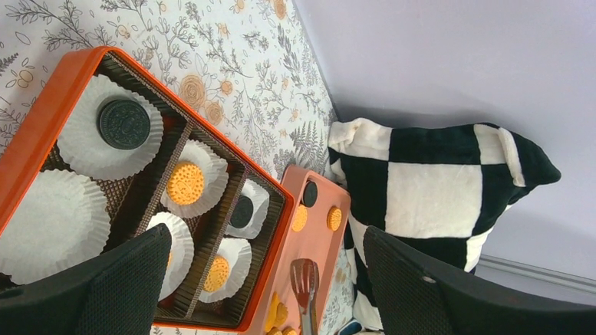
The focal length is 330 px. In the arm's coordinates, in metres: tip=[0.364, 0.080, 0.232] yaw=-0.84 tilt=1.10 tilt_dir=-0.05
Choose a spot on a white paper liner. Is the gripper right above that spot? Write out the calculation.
White paper liner: pixel (104, 162)
Where the gripper would land: (66, 182)
Offset right in the picture ~ 0.038 m
Offset up in the picture ~ 0.012 m
Picture right, in the arm's axes = (cos(yaw), sin(yaw)) = (cos(-0.84), sin(-0.84)) = (0.667, -0.745)
Picture up, in the arm's axes = (-sin(yaw), cos(yaw)) = (0.745, 0.667)
Move = offset right * picture right + offset up * picture up = 0.038 * (0.667, -0.745) + 0.012 * (0.745, 0.667) = (0.034, -0.020) m
Target = tip + move = (0.364, 0.080) + (0.034, -0.020) = (0.398, 0.060) m
Length of the move = sqrt(0.034**2 + (-0.020)**2) = 0.039 m
Lined up (within 0.02 m)? 0.039 >= 0.02, so no
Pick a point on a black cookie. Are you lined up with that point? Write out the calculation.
Black cookie: pixel (123, 122)
Where the gripper would land: (66, 182)
Offset right in the picture ~ 0.055 m
Offset up in the picture ~ 0.048 m
Picture right, in the arm's axes = (cos(yaw), sin(yaw)) = (cos(-0.84), sin(-0.84)) = (0.667, -0.745)
Picture up, in the arm's axes = (-sin(yaw), cos(yaw)) = (0.745, 0.667)
Move = offset right * picture right + offset up * picture up = 0.055 * (0.667, -0.745) + 0.048 * (0.745, 0.667) = (0.072, -0.009) m
Target = tip + move = (0.364, 0.080) + (0.072, -0.009) = (0.436, 0.071) m
Length of the move = sqrt(0.072**2 + (-0.009)**2) = 0.073 m
Lined up (within 0.02 m)? 0.073 >= 0.02, so no
